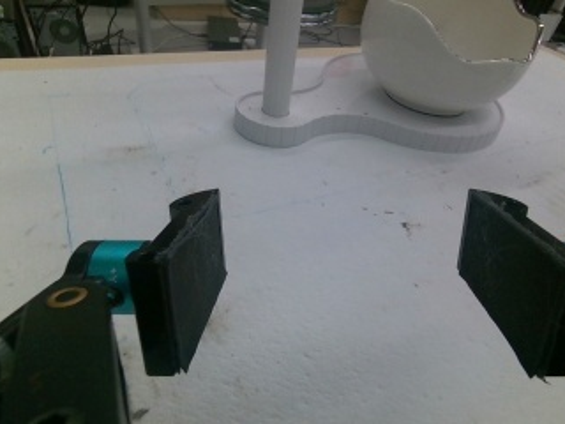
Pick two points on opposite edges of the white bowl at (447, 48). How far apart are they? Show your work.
Actual span ≈ 12.3 cm
Opposite edges: (366, 57), (532, 57)
Span in the image = 532 − 366 = 166 px
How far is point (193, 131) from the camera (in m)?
0.268
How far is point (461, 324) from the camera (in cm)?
18.2
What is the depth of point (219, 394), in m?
0.141
